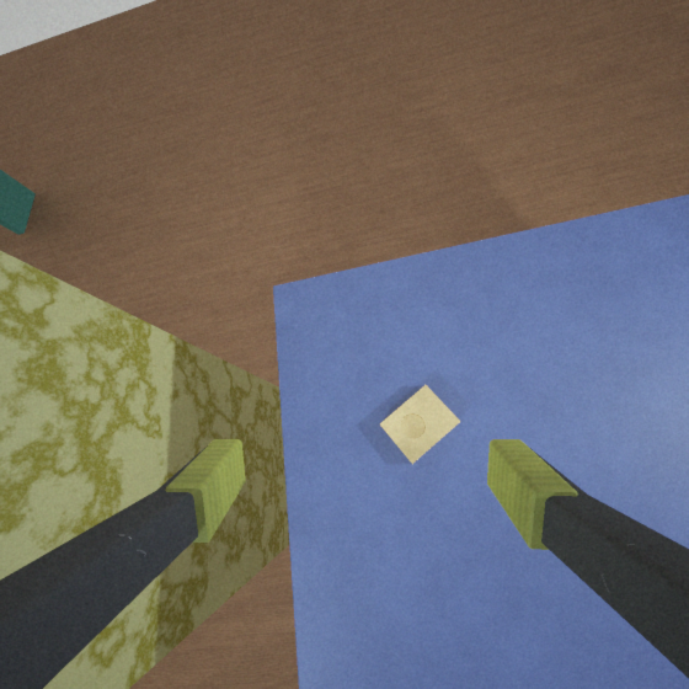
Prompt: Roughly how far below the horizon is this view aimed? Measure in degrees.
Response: Approx. 69 degrees

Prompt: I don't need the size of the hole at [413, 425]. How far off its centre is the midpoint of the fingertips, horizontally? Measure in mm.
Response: Approx. 45 millimeters

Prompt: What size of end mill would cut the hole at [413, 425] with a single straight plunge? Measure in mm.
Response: Approx. 34 millimeters

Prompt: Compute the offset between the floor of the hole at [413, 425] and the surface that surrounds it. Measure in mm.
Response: Approx. 11 millimeters

